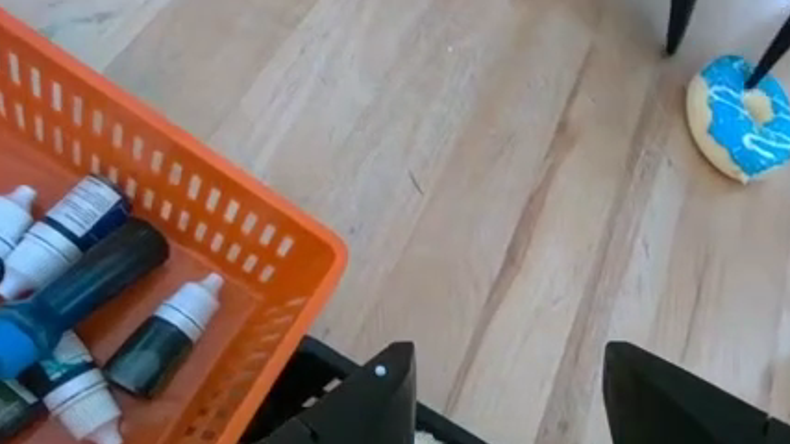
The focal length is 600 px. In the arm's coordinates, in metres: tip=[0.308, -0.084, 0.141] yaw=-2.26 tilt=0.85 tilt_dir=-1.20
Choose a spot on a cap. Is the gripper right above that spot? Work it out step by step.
Cap: pixel (47, 252)
Where the gripper would land: (296, 428)
Gap right in the image ≈ -0.090 m
Gap up in the image ≈ 0.050 m
Image right, in the arm's axes = (cos(yaw), sin(yaw)) = (cos(-2.26), sin(-2.26)) = (-0.636, -0.772)
Image up, in the arm's axes = (-sin(yaw), cos(yaw)) = (0.772, -0.636)
Move = gap right × image right + gap up × image up = -0.090 × (-0.636, -0.772) + 0.050 × (0.772, -0.636) = (0.096, 0.038) m
Target = tip + move = (0.308, -0.084) + (0.096, 0.038) = (0.404, -0.046) m
Length of the move = √(0.096² + 0.038²) = 0.103 m
Lined up (within 0.02 m)? 0.103 ≥ 0.02, so no
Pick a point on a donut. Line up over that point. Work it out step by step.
Donut: pixel (740, 121)
Where the gripper would land: (296, 428)
Gap right in the image ≈ 0.243 m
Gap up in the image ≈ 0.186 m
Image right, in the arm's axes = (cos(yaw), sin(yaw)) = (cos(-2.26), sin(-2.26)) = (-0.636, -0.772)
Image up, in the arm's axes = (-sin(yaw), cos(yaw)) = (0.772, -0.636)
Move = gap right × image right + gap up × image up = 0.243 × (-0.636, -0.772) + 0.186 × (0.772, -0.636) = (-0.011, -0.306) m
Target = tip + move = (0.308, -0.084) + (-0.011, -0.306) = (0.297, -0.390) m
Length of the move = √((-0.011)² + (-0.306)²) = 0.306 m
Lined up before moving (within 0.02 m)? 0.306 ≥ 0.02, so no
